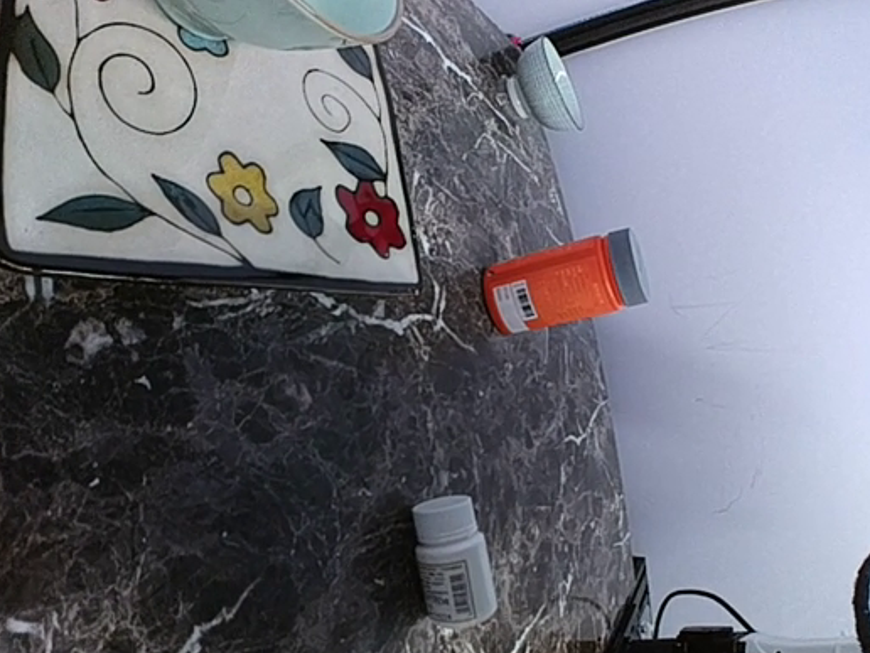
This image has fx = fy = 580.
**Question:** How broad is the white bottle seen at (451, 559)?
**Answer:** The white bottle seen at (451, 559) is approximately 3.3 centimetres in width.

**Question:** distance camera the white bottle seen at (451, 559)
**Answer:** The camera's distance to the white bottle seen at (451, 559) comes out to 25.4 centimetres.

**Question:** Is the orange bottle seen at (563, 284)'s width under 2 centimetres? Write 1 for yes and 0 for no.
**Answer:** 0

